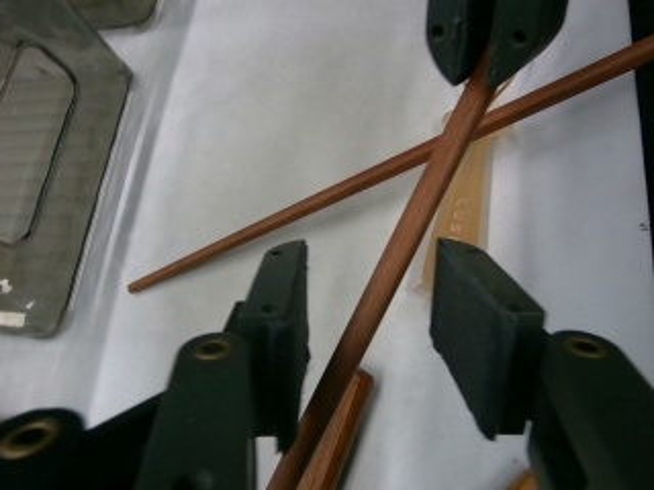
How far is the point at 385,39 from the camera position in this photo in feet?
0.699

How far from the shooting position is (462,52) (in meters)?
0.095

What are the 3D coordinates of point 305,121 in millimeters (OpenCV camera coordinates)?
(-10, -58, 209)

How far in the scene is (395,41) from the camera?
0.211 metres

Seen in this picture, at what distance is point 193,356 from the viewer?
0.066m

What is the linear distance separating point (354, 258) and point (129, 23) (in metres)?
0.196

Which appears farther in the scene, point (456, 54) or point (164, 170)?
point (164, 170)

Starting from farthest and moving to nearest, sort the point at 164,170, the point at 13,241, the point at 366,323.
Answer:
the point at 164,170, the point at 13,241, the point at 366,323

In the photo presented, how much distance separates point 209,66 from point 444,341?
20.4 cm

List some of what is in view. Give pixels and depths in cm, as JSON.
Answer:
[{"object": "pale flat strip", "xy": [469, 192], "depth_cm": 16.8}]

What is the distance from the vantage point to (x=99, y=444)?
59 mm

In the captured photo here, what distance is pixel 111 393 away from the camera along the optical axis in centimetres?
18.8

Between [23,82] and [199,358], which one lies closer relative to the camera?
[199,358]

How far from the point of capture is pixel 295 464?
3.36 inches

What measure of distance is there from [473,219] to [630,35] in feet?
0.356

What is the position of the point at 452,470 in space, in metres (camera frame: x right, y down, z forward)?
(0.042, 0.076, 0.147)

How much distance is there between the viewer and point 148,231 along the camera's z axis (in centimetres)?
21.1

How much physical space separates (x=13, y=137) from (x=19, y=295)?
2.50 inches
